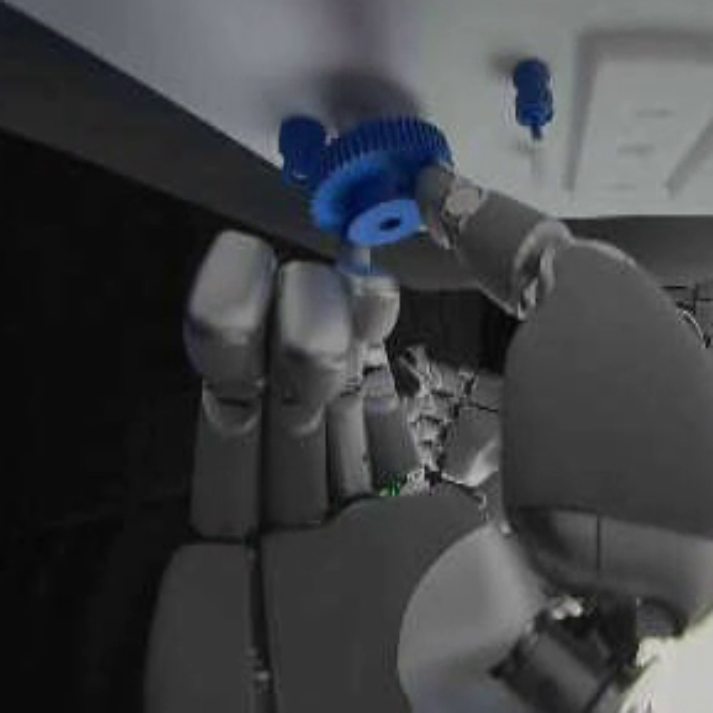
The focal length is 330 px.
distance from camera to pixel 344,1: 7 centimetres.
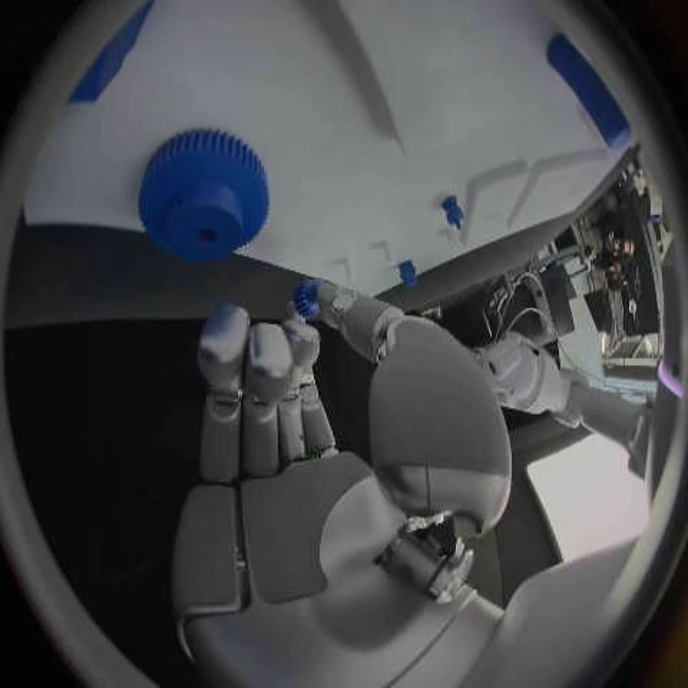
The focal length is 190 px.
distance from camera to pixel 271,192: 9 centimetres.
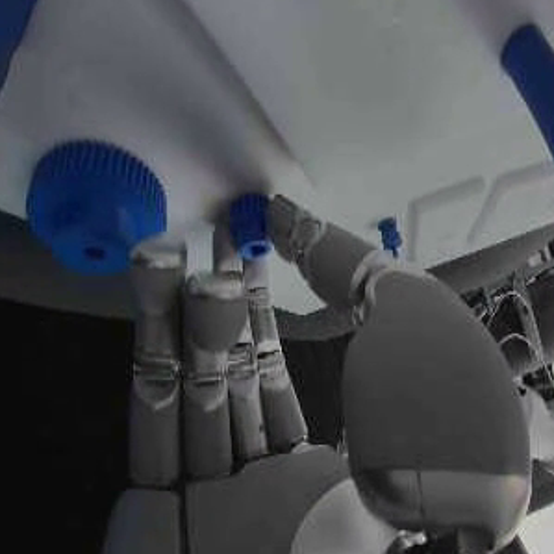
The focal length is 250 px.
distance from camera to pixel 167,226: 13 centimetres.
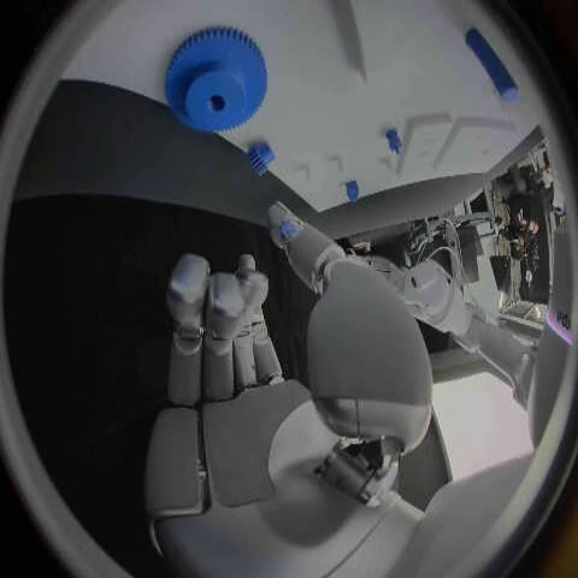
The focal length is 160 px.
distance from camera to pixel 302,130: 12 centimetres.
